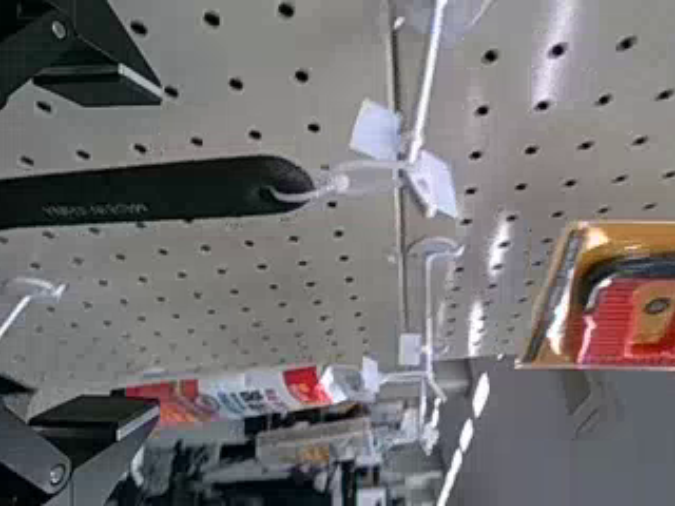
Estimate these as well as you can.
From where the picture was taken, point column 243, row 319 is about 15.3 inches away.
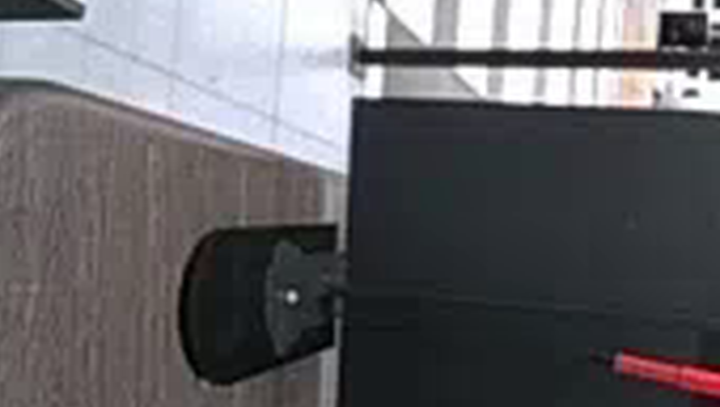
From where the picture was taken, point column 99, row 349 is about 16.9 inches away.
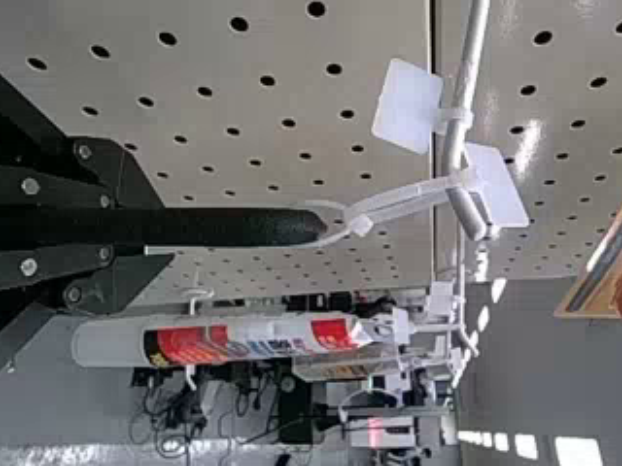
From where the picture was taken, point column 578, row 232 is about 12.4 inches away.
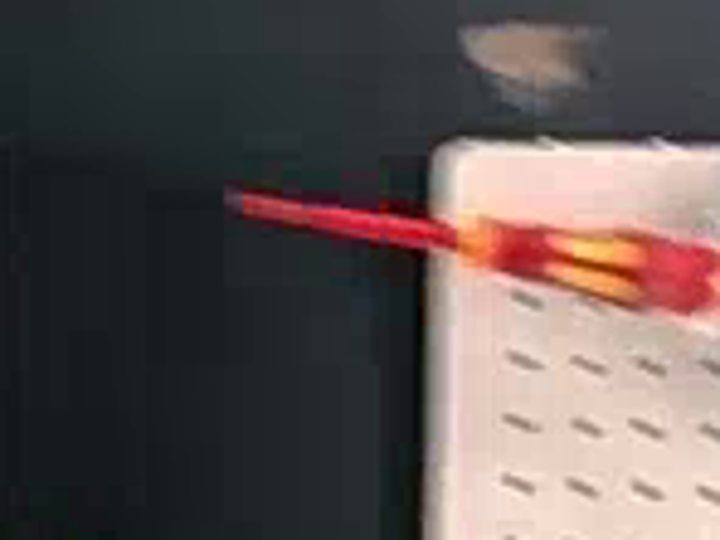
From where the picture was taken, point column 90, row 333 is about 24.2 inches away.
